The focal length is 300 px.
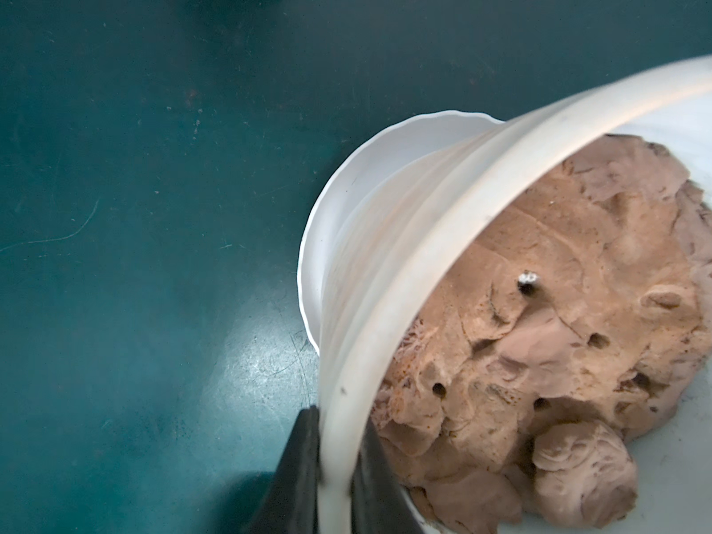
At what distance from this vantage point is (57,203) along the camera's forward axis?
0.648ft

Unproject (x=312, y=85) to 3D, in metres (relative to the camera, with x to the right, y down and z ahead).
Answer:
(-0.031, -0.119, 0.206)

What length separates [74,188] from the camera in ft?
0.647

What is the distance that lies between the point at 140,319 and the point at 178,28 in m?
0.195

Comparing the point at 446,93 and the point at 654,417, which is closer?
the point at 654,417

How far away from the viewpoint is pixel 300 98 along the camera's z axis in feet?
0.676

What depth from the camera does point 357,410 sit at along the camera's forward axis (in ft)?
0.205

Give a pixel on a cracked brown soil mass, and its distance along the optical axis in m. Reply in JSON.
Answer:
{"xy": [561, 324], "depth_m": 0.121}

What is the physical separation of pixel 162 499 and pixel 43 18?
1.153 ft

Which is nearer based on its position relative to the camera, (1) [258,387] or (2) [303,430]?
(2) [303,430]

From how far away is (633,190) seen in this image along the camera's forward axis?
11.2cm

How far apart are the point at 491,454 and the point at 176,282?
0.222m

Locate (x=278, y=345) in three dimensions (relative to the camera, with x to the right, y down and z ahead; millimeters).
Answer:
(-64, 59, 241)

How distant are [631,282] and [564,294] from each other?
26mm

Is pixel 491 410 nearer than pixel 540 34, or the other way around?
pixel 491 410

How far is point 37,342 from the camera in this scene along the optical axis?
0.214 m

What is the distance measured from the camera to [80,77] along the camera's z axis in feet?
0.605

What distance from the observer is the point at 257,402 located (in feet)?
0.815
